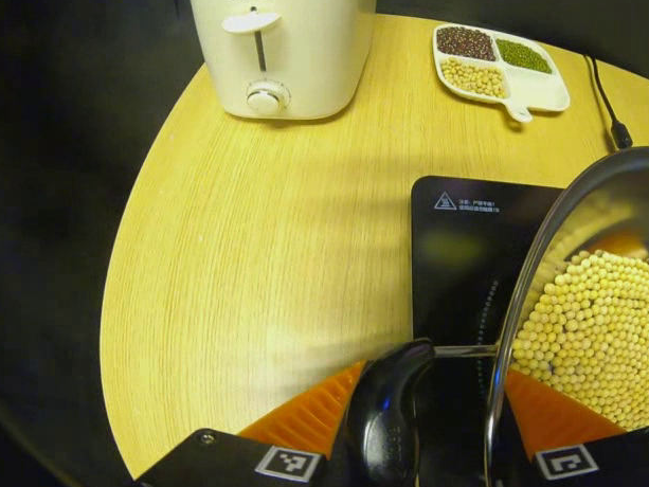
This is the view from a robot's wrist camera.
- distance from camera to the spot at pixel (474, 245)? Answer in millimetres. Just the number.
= 186
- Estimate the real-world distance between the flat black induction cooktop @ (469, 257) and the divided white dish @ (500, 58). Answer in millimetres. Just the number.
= 282
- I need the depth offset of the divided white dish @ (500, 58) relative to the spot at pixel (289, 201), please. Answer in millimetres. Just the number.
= 43
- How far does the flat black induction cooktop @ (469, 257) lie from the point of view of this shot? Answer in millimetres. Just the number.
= 184
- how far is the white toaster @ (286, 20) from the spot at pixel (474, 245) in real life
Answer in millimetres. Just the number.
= 201
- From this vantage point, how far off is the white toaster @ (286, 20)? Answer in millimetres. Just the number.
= 171
